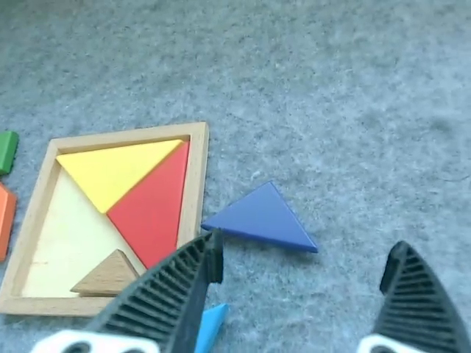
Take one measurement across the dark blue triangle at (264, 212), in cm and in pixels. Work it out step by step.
Actual span ≈ 3.4 cm
Opposite edges: (258, 240), (271, 182)
Apparent span = √((271 - 258)² + (240 - 182)²) = 59 px
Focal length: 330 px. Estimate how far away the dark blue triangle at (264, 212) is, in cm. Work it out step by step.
Depth = focal length · actual span / apparent span = 330 · 3.4 / 59 = 19.0 cm
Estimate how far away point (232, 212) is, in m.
0.185
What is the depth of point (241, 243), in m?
0.185
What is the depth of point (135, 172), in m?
0.212
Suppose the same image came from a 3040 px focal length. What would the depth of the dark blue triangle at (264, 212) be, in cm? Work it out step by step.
Depth = focal length · actual span / apparent span = 3040 · 3.4 / 59 = 175.2 cm
